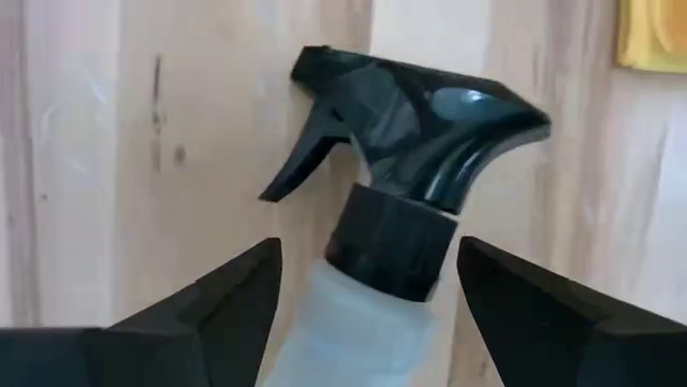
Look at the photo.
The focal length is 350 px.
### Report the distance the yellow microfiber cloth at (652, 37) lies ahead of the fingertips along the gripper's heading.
For the fingertips to be even with the yellow microfiber cloth at (652, 37), the arm must advance 5.7 centimeters.

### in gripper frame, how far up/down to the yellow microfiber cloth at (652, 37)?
The TCP, moving up or down in the gripper's frame to center on the yellow microfiber cloth at (652, 37), needs to go 6.7 centimeters up.

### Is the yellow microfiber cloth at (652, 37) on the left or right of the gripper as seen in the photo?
To line up with the yellow microfiber cloth at (652, 37), the gripper must shift right.

